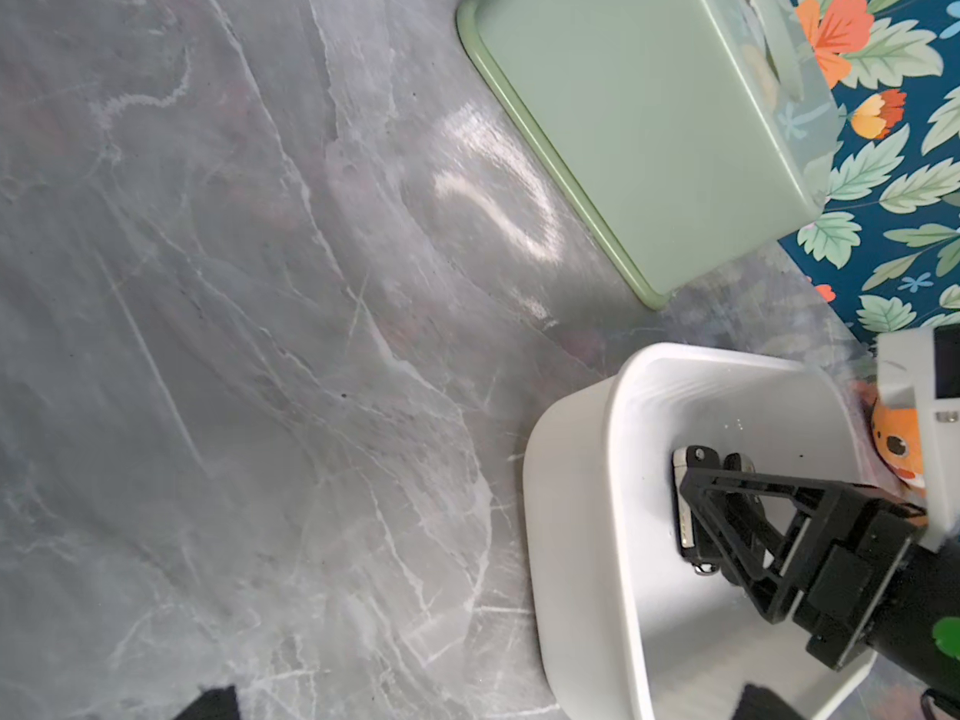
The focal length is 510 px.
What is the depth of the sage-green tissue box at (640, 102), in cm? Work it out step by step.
Actual size ≈ 15.5 cm
Endpoints: (539, 159), (797, 15)
Size in the image = sqrt((797 - 539)^2 + (159 - 15)^2) = 295 px
Distance = focal length * actual size / size in the image = 510 * 15.5 / 295 = 26.8 cm
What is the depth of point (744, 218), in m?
0.260
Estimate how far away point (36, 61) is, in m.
0.150
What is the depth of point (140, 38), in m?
0.169
